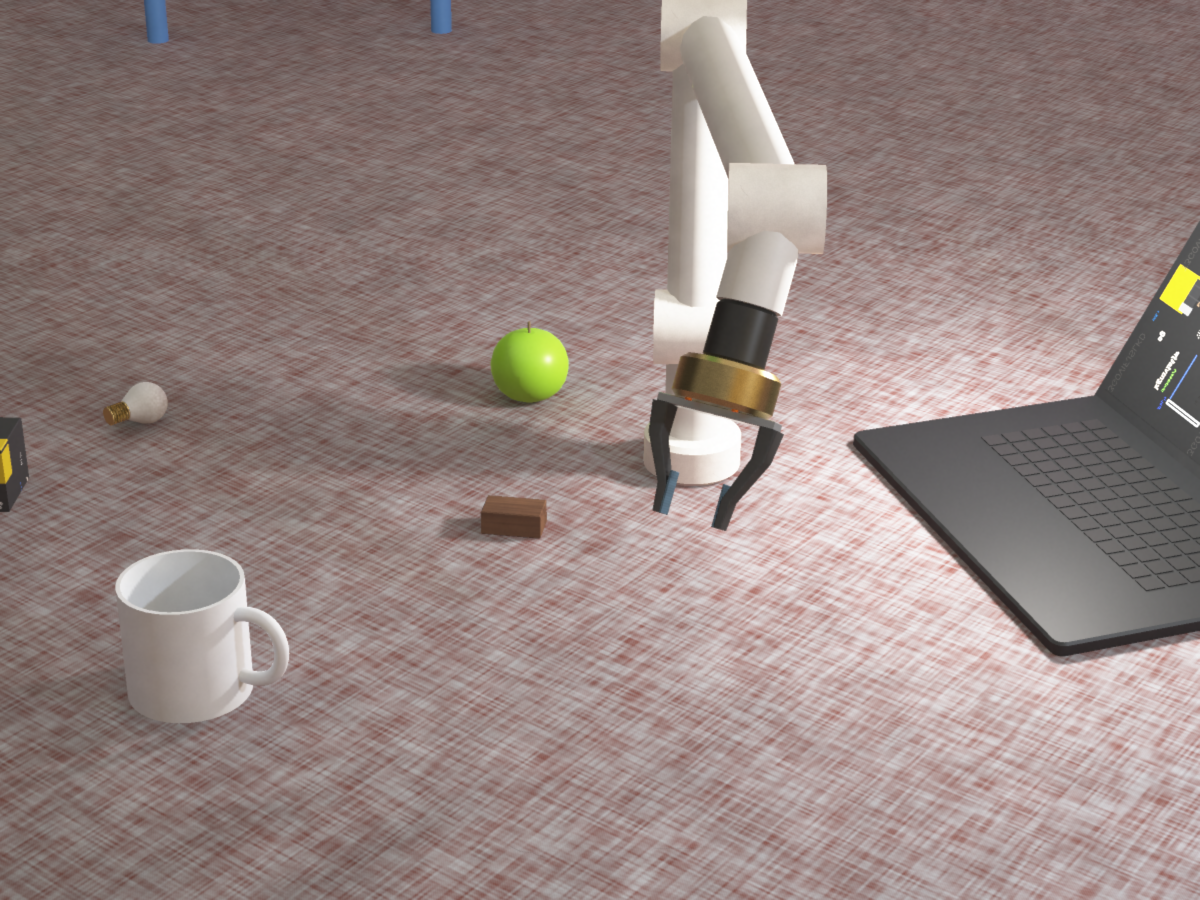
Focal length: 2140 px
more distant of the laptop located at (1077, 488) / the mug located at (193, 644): the laptop
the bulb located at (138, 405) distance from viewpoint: 183 cm
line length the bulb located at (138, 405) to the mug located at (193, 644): 45 cm
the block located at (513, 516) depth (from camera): 167 cm
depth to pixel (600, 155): 247 cm
